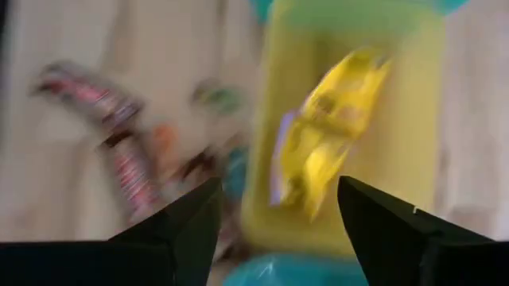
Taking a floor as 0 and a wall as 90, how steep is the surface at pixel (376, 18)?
83 deg

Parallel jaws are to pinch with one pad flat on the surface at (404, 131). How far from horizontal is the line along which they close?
82 deg

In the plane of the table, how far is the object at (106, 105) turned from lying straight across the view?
28 deg

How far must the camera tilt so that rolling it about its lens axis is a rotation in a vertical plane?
84 deg

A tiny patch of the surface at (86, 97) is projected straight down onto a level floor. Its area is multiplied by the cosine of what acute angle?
0 deg

